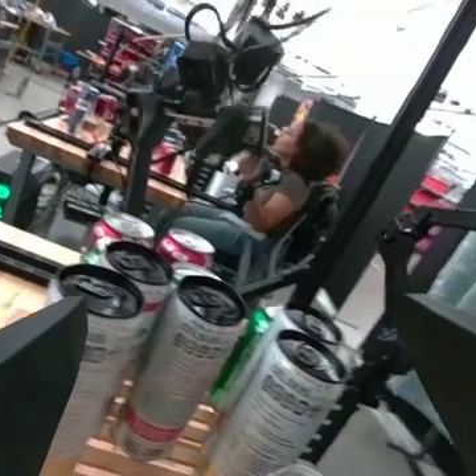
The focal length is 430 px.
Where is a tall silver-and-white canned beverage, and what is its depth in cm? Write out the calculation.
Position in the image: (292, 392)
Opposite edges: (242, 395), (311, 438)
Apparent size = √((311 − 242)² + (438 − 395)²) = 81 px
True size ≈ 5.2 cm
Distance from the camera = focal length × true size ÷ apparent size = 430 × 5.2 ÷ 81 = 27.6 cm
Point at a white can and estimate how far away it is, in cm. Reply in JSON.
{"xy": [131, 258], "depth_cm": 30.5}
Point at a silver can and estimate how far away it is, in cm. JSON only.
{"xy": [302, 317], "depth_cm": 34.0}
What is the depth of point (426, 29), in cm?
423.9
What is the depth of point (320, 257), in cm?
80.0
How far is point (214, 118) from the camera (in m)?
0.523
